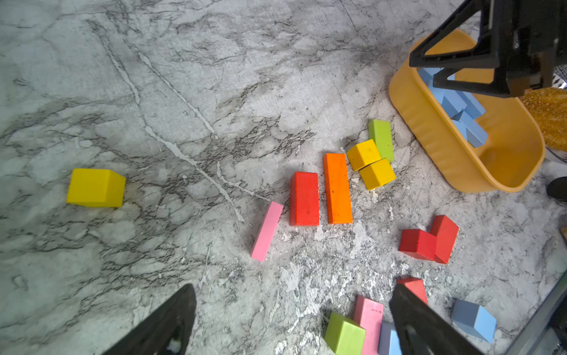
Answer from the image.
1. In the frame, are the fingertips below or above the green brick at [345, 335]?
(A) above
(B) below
(A)
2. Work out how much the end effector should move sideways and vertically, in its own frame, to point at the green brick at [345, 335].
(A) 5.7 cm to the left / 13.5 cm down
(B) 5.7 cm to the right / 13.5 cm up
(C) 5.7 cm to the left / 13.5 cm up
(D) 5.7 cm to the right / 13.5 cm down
(D)
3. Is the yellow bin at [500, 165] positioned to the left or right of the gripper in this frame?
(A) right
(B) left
(A)
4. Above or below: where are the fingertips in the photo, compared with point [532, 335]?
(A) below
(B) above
(B)
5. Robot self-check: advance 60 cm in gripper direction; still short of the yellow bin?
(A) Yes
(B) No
(B)
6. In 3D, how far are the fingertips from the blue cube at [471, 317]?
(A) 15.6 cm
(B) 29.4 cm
(B)
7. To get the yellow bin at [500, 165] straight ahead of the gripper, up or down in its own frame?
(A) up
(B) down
(B)
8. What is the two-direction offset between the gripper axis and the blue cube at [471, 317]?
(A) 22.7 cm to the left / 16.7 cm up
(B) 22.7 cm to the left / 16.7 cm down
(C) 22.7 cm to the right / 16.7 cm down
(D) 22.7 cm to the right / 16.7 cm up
(C)
